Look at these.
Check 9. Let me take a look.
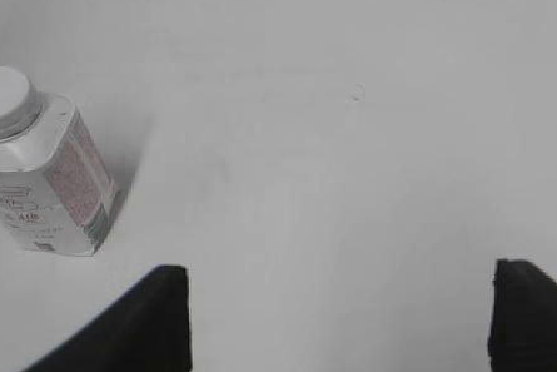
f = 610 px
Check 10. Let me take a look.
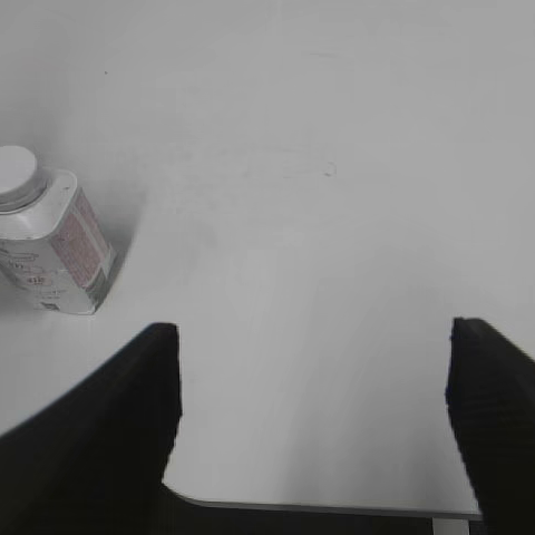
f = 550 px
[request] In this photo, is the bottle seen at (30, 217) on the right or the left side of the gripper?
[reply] Left.
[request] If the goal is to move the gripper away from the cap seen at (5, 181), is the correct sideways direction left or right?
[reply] Right.
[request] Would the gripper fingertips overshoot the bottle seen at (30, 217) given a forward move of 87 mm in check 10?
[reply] No.
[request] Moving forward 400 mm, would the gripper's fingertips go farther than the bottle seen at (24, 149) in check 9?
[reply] Yes.
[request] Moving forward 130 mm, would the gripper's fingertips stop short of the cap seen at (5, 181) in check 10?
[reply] Yes.
